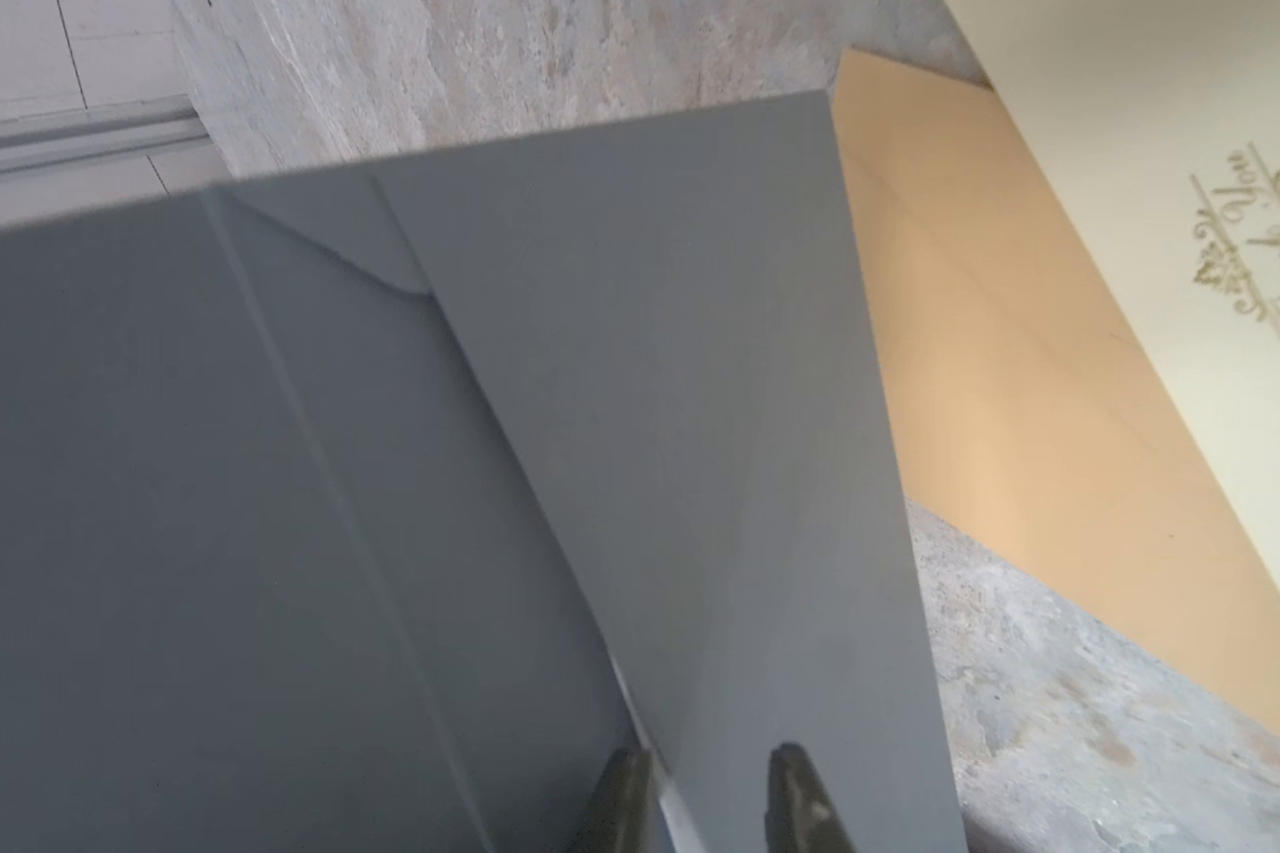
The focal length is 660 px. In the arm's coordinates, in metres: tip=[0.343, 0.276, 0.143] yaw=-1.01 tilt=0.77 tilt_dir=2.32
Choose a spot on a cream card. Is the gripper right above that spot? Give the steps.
Cream card: at (1121, 104)
Spot straight below the gripper: (1045, 397)
Error right in the picture ≈ -0.003 m
Error up in the picture ≈ 0.065 m
Picture right, in the arm's axes = (cos(yaw), sin(yaw)) = (cos(-1.01), sin(-1.01)) = (0.532, -0.847)
Picture up, in the arm's axes = (-sin(yaw), cos(yaw)) = (0.847, 0.532)
Move = error right × picture right + error up × picture up = -0.003 × (0.532, -0.847) + 0.065 × (0.847, 0.532) = (0.053, 0.037) m
Goal = tip + move = (0.343, 0.276) + (0.053, 0.037) = (0.396, 0.313) m
Length of the move = √(0.053² + 0.037²) = 0.065 m
Lined up (within 0.02 m)? 0.065 ≥ 0.02, so no
